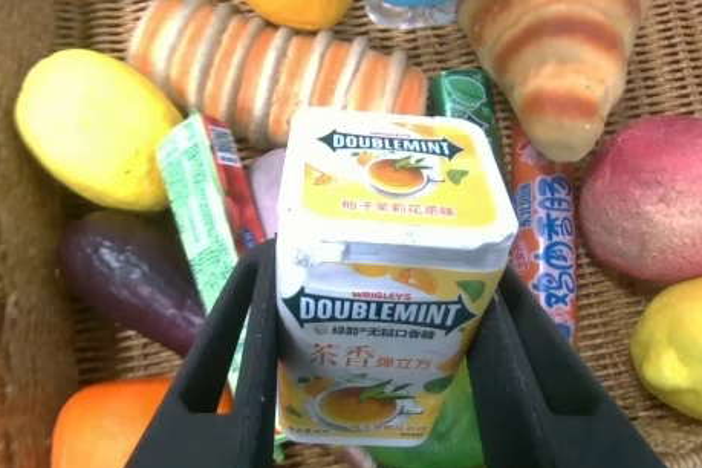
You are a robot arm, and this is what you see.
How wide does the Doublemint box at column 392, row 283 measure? 4.6 centimeters
